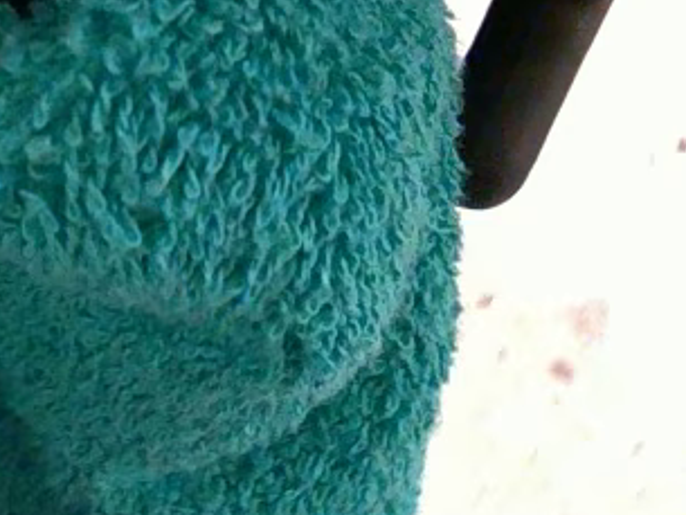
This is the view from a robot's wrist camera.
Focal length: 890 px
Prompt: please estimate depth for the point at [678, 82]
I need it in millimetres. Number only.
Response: 521

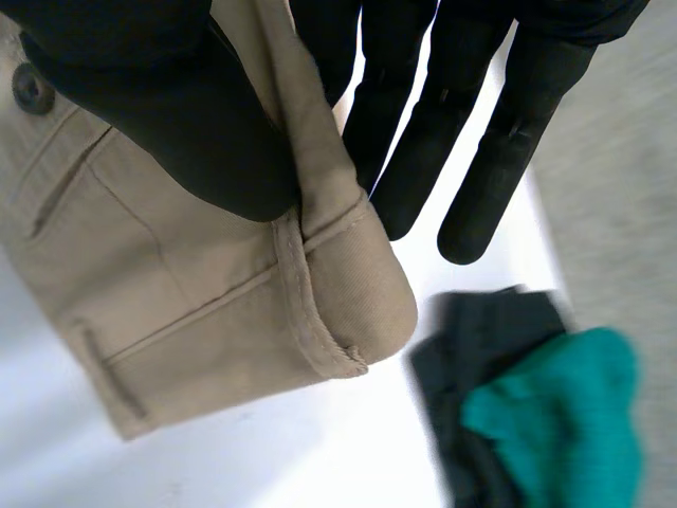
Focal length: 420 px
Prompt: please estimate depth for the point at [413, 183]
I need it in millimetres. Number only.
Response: 131

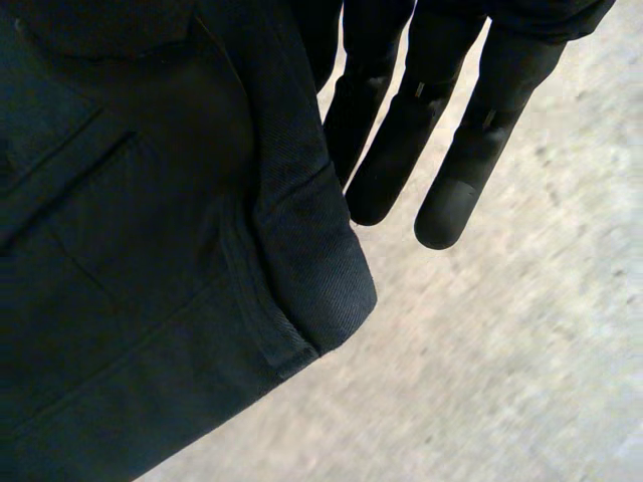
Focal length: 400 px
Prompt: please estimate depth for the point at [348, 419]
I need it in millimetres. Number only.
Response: 586

